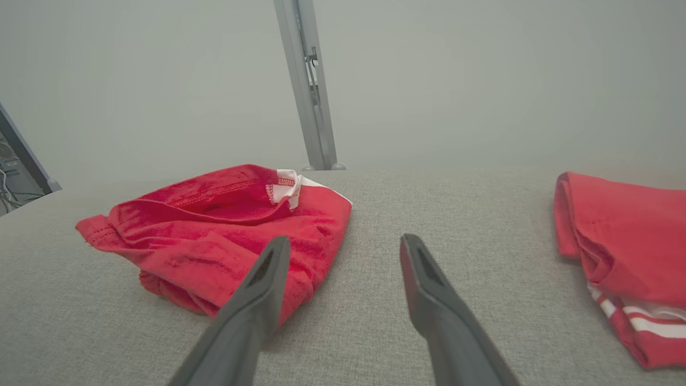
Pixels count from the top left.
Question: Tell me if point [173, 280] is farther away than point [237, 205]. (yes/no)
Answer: no

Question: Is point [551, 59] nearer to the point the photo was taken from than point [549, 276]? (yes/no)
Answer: no

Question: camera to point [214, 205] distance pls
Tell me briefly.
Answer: 26.1 centimeters, roughly.

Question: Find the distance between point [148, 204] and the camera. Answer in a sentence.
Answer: I'd estimate 22.1 centimeters.

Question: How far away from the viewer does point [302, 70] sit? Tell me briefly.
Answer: About 67.2 centimeters from the camera.

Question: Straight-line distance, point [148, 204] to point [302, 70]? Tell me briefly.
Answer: roughly 52.7 centimeters

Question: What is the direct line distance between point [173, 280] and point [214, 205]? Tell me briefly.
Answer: Just about 9.1 centimeters.

